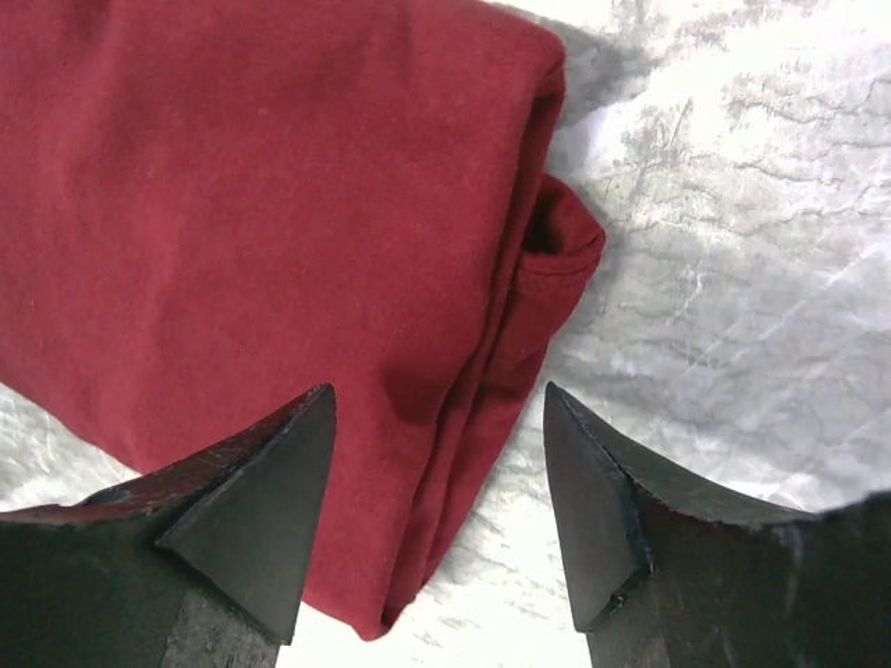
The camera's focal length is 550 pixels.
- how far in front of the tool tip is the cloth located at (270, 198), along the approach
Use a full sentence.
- The forward distance from the fingertips along the approach axis to the cloth located at (270, 198) is 1.7 in.
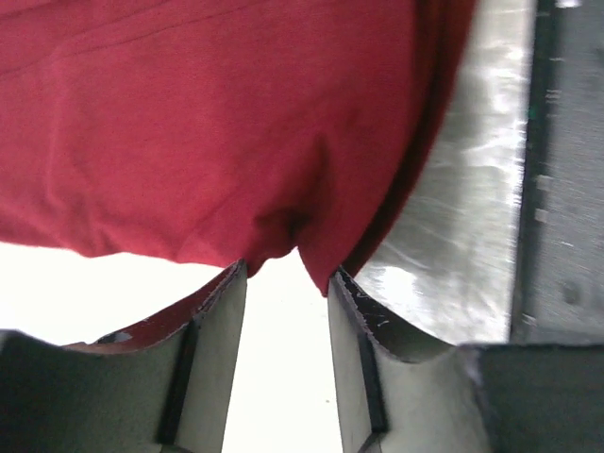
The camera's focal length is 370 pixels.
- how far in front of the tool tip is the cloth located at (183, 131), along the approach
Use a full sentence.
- The forward distance from the fingertips along the approach axis to the cloth located at (183, 131) is 2.5 in.
